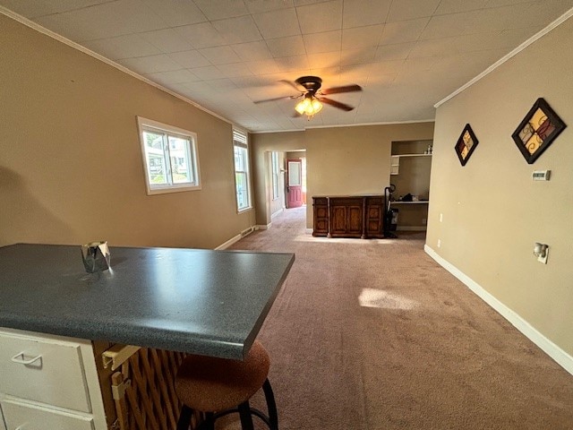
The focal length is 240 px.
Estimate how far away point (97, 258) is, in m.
1.09
